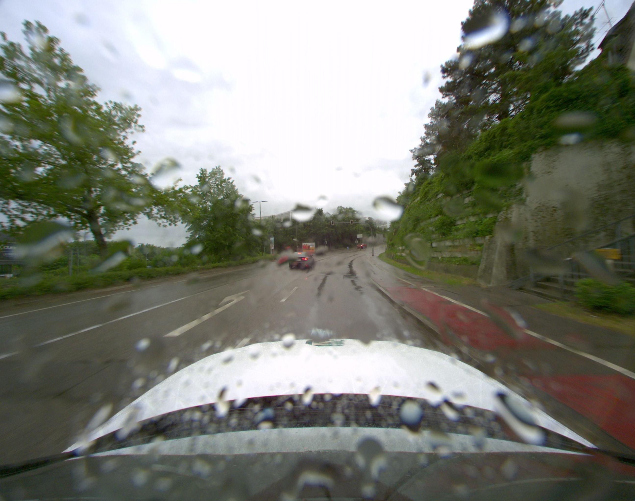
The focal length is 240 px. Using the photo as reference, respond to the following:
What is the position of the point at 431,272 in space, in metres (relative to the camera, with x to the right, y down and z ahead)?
(5.87, 1.25, 12.73)

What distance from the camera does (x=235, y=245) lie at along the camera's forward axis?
21913mm

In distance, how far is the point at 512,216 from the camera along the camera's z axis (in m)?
8.55

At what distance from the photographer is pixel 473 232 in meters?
10.2

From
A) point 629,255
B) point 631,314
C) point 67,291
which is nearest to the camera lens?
point 631,314

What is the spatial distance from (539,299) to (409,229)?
593 inches

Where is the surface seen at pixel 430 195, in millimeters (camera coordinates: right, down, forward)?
(7948, -3865, 17443)

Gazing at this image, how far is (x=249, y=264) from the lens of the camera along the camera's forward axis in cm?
2366

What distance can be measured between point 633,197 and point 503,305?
6644 mm

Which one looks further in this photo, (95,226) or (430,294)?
(95,226)

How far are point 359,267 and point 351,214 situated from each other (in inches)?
2354

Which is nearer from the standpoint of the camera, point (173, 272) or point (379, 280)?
point (379, 280)

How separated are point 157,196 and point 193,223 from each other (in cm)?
900

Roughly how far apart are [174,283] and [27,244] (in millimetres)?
7500

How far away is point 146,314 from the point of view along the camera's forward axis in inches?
232

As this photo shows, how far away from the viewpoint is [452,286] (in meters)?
8.62

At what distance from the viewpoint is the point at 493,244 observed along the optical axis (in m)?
8.82

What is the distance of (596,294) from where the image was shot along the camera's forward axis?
4.60 m

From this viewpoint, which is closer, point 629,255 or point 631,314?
point 631,314

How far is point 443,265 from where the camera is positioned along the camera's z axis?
12.1 metres

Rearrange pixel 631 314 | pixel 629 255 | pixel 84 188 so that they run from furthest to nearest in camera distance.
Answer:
pixel 84 188, pixel 629 255, pixel 631 314

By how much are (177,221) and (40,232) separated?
587 centimetres

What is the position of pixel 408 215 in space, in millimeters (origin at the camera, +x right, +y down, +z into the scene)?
(7759, -2929, 21237)
